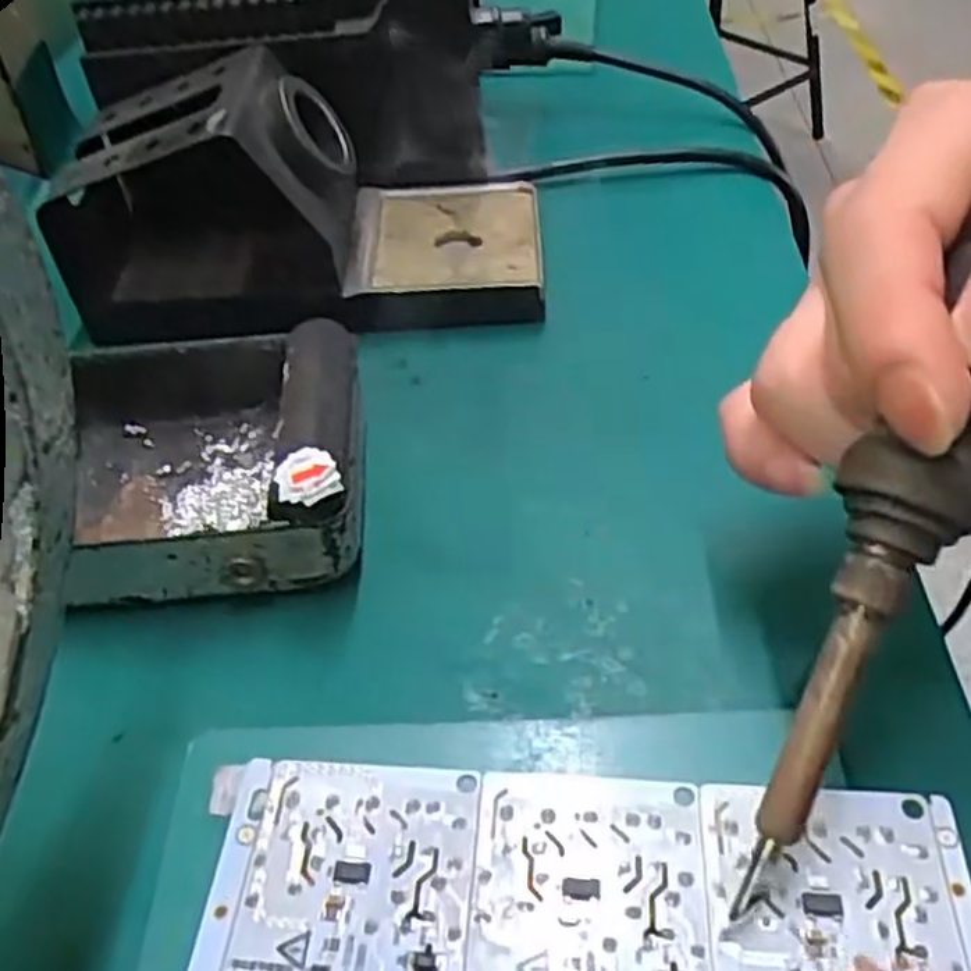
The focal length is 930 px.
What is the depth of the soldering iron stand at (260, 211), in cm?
32.3
